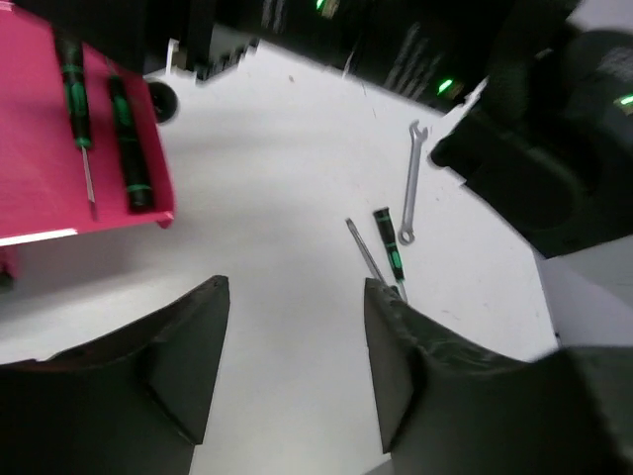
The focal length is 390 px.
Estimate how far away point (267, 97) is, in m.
0.459
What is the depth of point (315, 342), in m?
0.439
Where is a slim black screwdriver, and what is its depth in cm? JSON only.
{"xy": [389, 242], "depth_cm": 50.1}
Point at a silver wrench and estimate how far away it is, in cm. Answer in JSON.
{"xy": [408, 183], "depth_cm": 54.1}
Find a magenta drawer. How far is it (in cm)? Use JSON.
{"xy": [40, 148], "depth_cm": 23.4}
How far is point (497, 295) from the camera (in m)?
0.595
